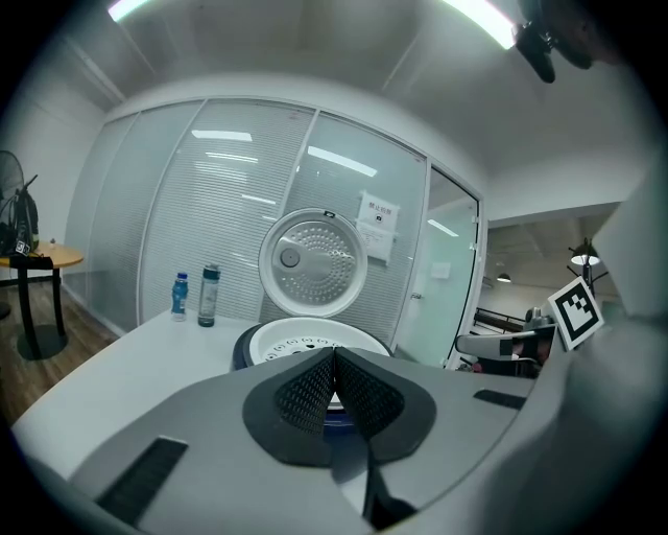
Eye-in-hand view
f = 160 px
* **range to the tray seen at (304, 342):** 300 mm
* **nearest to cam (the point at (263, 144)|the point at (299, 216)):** the point at (299, 216)
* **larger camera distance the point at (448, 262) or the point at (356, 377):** the point at (448, 262)
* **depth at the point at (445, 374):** 60 mm
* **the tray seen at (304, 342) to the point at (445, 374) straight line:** 281 mm
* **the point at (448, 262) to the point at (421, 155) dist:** 1232 mm
